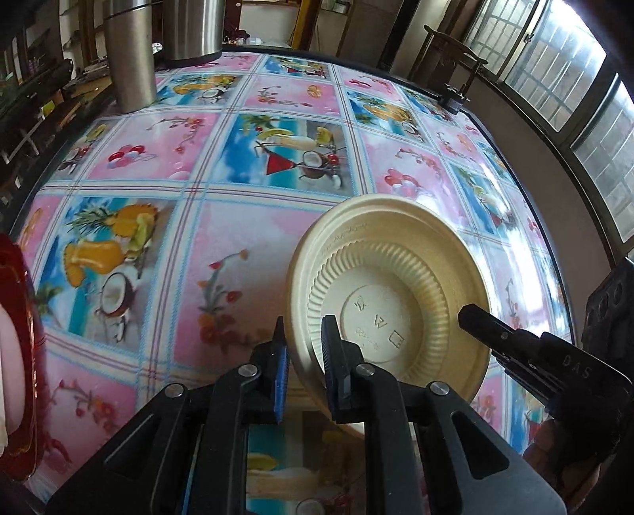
Tell me how far into the scene the spot at pixel (508, 306) sits, measured from the camera.
[A] 19.8 cm
[B] 9.6 cm
[C] 4.7 cm
[D] 2.3 cm
Answer:
[A] 19.8 cm
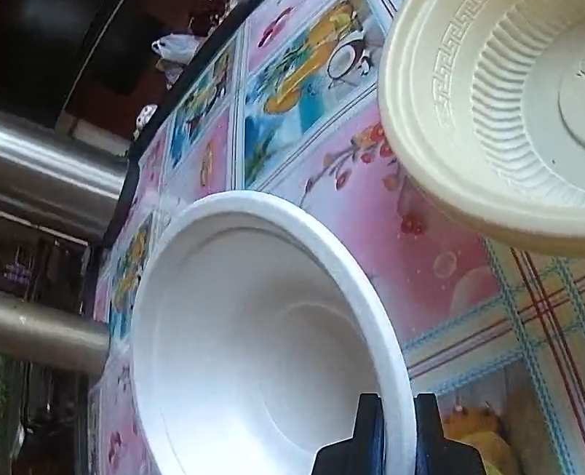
Tell me how far into the scene the spot at pixel (299, 353) sits, measured from the camera.
[A] 34.3 cm
[B] 16.0 cm
[C] 73.6 cm
[D] 158.1 cm
Answer:
[B] 16.0 cm
